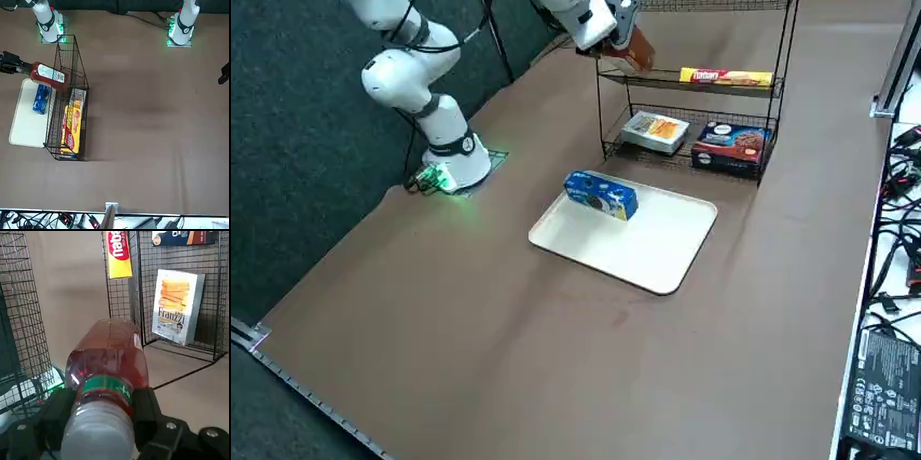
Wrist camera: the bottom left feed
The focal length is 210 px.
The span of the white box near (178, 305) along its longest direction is 0.160 m.
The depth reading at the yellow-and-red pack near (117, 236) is 0.323 m.
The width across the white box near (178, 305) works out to 0.102 m.
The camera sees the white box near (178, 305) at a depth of 0.466 m.
